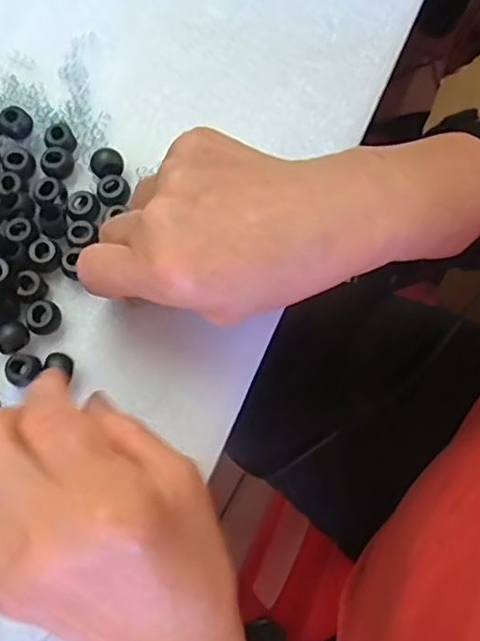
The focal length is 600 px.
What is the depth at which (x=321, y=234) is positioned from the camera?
0.817 ft

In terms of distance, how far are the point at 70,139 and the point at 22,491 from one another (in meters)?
0.204

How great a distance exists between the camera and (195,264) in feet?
0.791

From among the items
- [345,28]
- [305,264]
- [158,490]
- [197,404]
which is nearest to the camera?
[158,490]

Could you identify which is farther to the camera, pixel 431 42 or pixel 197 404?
pixel 431 42

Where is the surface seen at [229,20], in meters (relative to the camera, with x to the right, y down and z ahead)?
(-0.006, -0.179, 0.355)

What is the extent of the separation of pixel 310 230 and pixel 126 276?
0.079 meters

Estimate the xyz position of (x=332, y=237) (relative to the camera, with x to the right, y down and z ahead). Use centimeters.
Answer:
(3.9, -3.5, 25.1)

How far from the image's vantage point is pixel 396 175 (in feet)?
0.843

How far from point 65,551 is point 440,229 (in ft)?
0.657

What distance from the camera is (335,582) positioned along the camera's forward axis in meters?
0.528

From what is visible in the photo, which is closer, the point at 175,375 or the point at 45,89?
the point at 175,375

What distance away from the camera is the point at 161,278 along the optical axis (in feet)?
0.796

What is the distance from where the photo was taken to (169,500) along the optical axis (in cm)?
22.4

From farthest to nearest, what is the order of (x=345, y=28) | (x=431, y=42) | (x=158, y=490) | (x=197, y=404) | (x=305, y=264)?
(x=431, y=42) → (x=345, y=28) → (x=197, y=404) → (x=305, y=264) → (x=158, y=490)

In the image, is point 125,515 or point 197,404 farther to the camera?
point 197,404

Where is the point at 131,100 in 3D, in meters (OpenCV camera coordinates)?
(-0.063, -0.127, 0.346)

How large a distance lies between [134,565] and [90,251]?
5.32 inches

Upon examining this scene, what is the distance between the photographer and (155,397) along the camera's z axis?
0.300 metres

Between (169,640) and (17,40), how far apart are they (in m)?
0.339

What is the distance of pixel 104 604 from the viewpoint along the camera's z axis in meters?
0.212

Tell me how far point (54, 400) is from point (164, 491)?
5.4 centimetres

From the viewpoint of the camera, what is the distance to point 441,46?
125.4 centimetres
